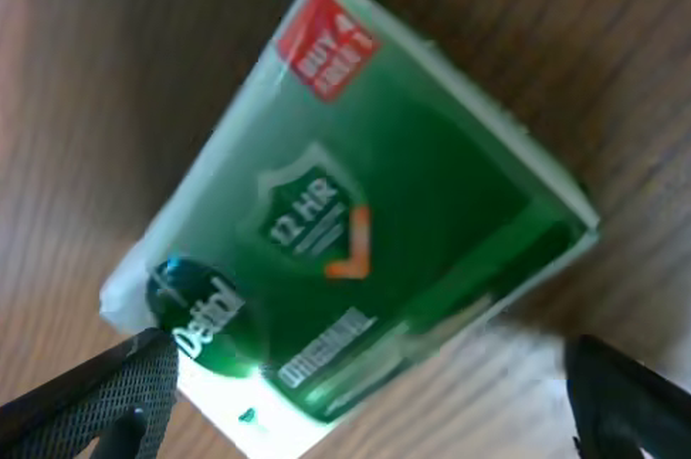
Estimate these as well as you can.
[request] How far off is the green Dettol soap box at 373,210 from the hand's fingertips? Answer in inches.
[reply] 1.5
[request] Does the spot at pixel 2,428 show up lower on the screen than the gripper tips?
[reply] yes
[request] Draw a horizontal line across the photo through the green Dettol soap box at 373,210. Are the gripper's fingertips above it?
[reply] no
